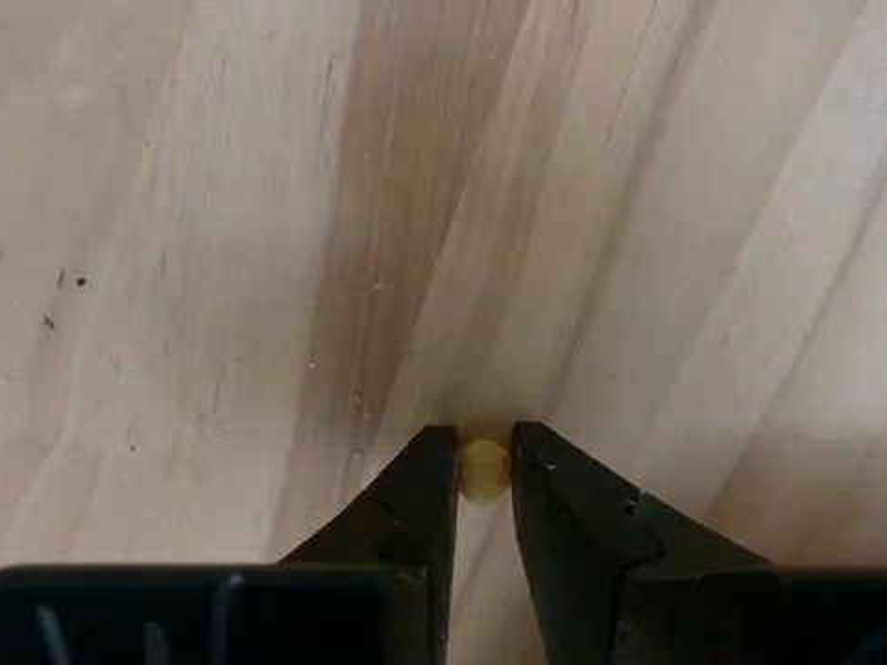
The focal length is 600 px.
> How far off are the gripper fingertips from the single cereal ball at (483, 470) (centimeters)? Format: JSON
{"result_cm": 0.8}
